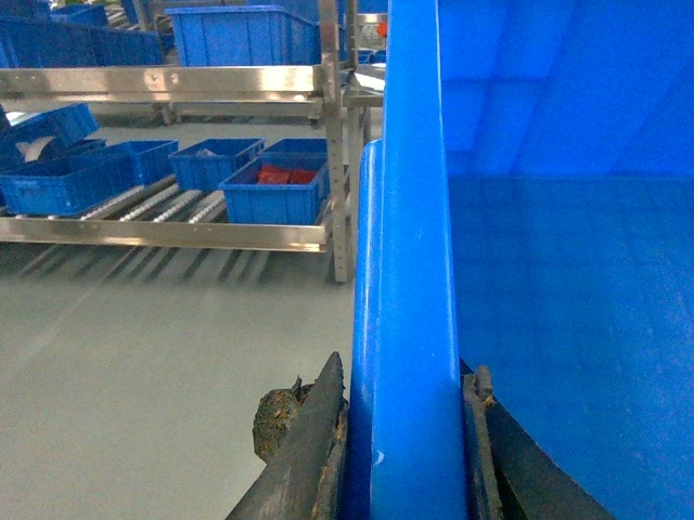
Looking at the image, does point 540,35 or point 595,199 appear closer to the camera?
point 540,35

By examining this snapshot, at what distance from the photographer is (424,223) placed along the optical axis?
0.310 feet

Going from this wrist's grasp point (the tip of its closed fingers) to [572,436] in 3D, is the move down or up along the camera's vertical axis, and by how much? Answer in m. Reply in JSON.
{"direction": "down", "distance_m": 0.062}

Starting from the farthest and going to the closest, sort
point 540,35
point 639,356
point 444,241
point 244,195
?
point 244,195 → point 639,356 → point 540,35 → point 444,241

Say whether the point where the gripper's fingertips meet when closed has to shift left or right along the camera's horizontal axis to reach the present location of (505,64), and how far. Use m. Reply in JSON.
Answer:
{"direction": "right", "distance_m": 0.065}

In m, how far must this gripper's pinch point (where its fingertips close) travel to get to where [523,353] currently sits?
0.167

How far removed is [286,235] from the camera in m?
1.506

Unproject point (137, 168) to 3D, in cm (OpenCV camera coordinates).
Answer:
(-99.9, -46.4, 197.9)

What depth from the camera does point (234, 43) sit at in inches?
48.13

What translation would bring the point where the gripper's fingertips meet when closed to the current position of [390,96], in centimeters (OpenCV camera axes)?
(0.0, -7.0, 1.8)

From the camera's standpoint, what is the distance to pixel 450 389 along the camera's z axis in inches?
3.12

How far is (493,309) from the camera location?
0.843ft

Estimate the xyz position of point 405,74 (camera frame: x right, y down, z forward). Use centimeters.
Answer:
(1.3, -5.5, 12.2)

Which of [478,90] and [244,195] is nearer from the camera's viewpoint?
[478,90]

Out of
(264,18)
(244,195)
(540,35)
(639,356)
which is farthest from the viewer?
(244,195)

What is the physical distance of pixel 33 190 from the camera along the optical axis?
1.630 m

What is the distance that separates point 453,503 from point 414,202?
2.35 inches

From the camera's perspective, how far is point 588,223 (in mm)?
281

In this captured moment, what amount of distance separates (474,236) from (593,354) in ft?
0.329

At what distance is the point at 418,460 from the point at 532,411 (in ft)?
0.595

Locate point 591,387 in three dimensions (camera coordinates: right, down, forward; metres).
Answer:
(0.124, 0.062, 0.232)

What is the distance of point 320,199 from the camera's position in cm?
157.4

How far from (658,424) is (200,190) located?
198.5 centimetres

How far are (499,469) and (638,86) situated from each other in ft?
0.773

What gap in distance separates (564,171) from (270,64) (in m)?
1.162

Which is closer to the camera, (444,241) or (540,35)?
(444,241)

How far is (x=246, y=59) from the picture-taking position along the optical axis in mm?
1241
